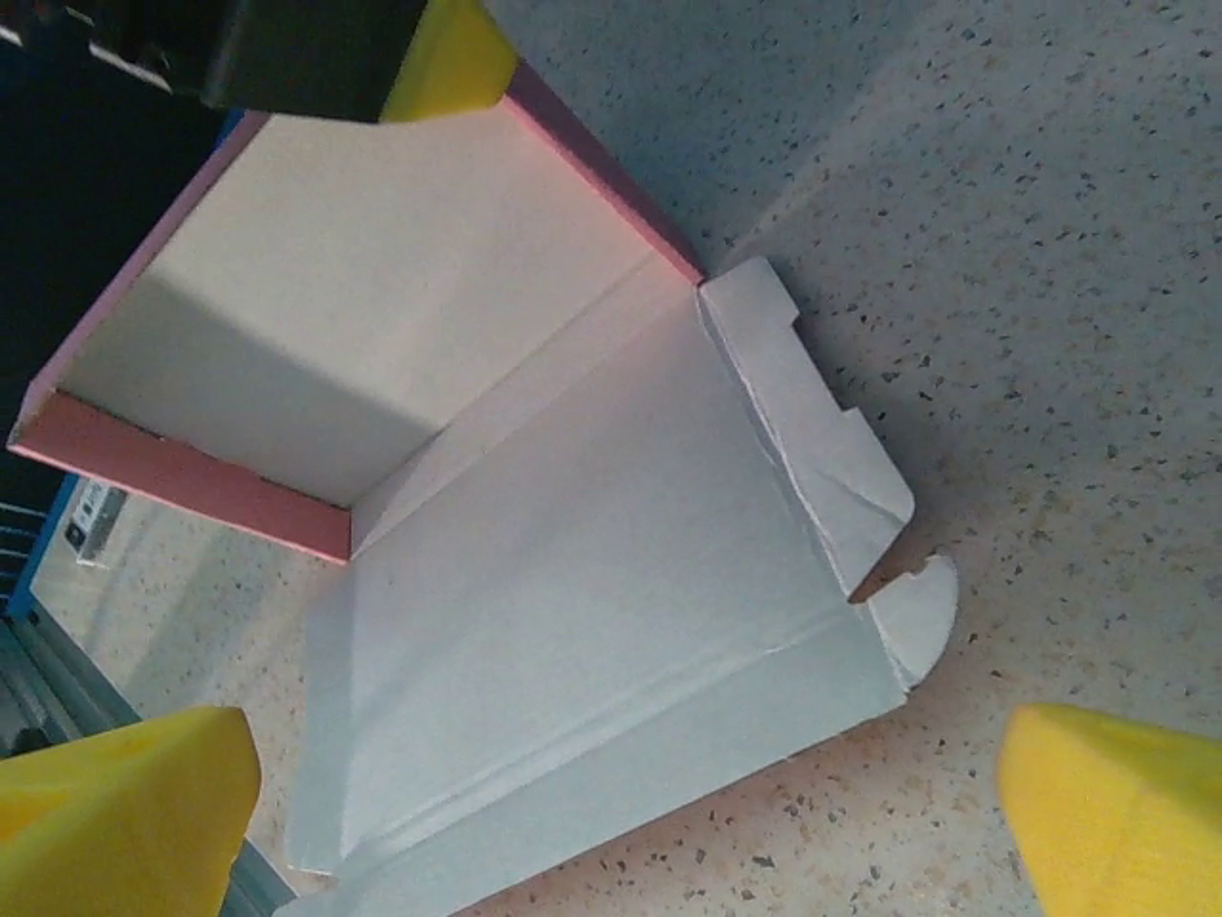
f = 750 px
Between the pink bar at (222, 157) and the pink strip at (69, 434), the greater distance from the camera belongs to the pink strip.
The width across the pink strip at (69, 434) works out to 2.3 centimeters.
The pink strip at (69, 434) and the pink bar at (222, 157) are 11.5 centimeters apart.
